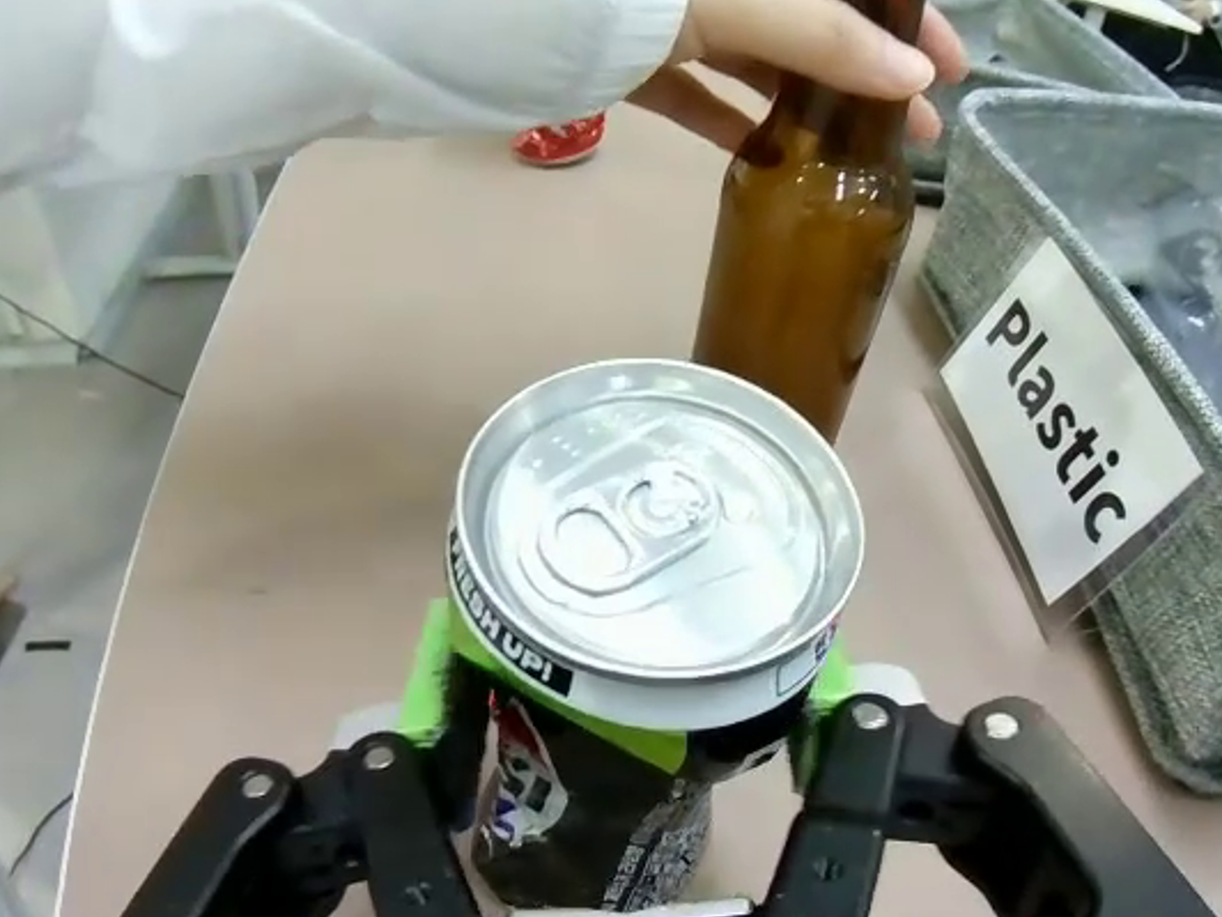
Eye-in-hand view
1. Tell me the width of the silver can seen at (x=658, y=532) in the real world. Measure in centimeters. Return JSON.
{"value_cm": 5.1}
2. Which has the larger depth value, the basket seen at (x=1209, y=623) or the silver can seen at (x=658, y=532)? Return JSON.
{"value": "basket"}
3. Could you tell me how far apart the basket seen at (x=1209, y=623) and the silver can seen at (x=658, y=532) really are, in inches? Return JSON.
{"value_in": 7.5}
